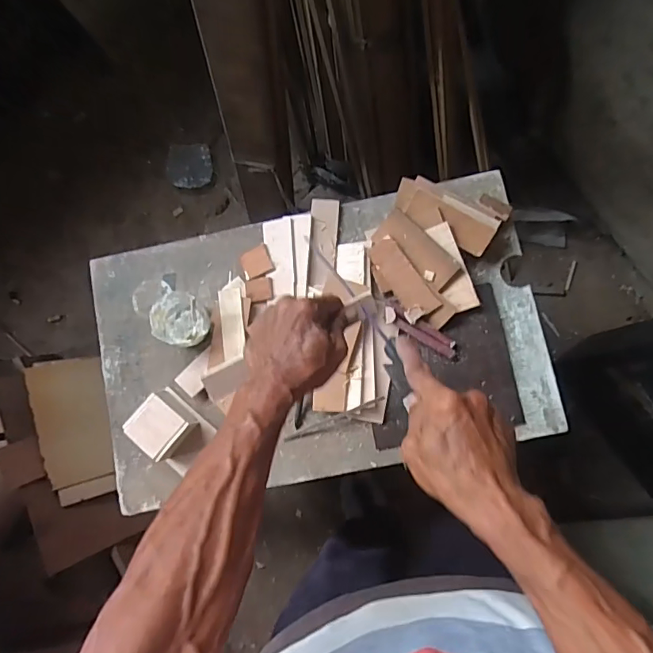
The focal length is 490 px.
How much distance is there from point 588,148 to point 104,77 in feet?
3.848

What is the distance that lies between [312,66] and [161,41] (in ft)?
1.603

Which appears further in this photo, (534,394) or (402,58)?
(402,58)

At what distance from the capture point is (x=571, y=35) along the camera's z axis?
36.74 inches

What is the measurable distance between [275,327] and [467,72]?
727 mm

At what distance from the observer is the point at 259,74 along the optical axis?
732 millimetres

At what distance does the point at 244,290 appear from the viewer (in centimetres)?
65.6

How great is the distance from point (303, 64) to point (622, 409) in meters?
0.933

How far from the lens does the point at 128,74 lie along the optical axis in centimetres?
125.6

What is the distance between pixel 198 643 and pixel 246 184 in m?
0.863

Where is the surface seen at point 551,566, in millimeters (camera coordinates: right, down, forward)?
(140, 149, 306)

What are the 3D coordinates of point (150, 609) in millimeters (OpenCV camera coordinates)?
(-99, 159, 276)

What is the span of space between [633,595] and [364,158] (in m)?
0.974

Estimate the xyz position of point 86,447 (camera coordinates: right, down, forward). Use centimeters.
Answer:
(-51.6, 26.0, 105.7)

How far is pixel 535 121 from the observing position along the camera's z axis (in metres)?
1.137

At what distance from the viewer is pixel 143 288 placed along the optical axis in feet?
2.207

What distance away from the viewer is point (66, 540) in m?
0.969

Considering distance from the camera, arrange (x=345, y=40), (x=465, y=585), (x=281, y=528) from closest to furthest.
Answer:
1. (x=465, y=585)
2. (x=345, y=40)
3. (x=281, y=528)

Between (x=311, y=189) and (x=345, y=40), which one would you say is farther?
(x=311, y=189)

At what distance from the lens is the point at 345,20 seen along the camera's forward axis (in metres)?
0.779

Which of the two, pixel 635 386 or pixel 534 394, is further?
pixel 635 386

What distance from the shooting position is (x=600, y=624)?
0.289 meters

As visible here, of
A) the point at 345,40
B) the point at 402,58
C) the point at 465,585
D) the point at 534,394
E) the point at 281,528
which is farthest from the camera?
the point at 281,528
